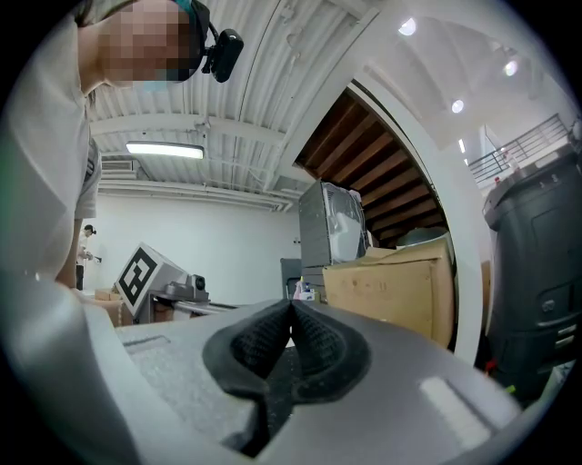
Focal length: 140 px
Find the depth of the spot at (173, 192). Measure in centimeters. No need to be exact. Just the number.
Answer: 207
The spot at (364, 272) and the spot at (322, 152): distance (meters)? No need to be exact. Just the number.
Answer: 1.86
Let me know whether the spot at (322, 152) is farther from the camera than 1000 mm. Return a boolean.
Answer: true
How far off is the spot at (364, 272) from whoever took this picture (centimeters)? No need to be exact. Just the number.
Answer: 46
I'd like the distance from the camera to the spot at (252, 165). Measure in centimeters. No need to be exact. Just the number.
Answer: 226
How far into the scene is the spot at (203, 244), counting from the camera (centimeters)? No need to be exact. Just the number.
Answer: 233
